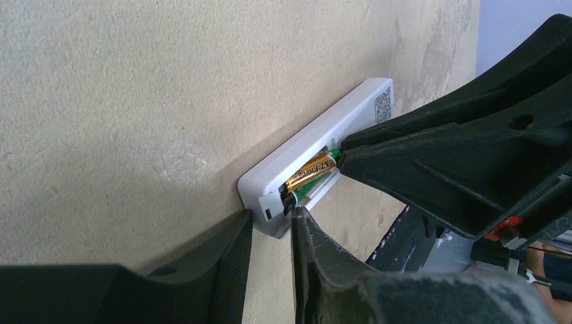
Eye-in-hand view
Tell me the distance from the viewpoint to the spot at pixel (82, 129).
1. 94 millimetres
2. 45 millimetres
Answer: 1. 94 millimetres
Tell me how far it is between the spot at pixel (260, 246) and the spot at pixel (123, 104).
1. 145 millimetres
2. 103 millimetres
Answer: 2. 103 millimetres
What's the depth of the spot at pixel (34, 25) in this frame?
1. 382 millimetres
2. 177 millimetres
3. 82 millimetres
Answer: 3. 82 millimetres
If I'm looking through this camera, how far away is the spot at pixel (360, 149)?
1. 155 millimetres
2. 741 millimetres
3. 339 millimetres
4. 1621 millimetres
Answer: 1. 155 millimetres
For the spot at pixel (320, 245) and the spot at pixel (260, 246), which is farther from the camera?
1. the spot at pixel (320, 245)
2. the spot at pixel (260, 246)
Answer: 2. the spot at pixel (260, 246)
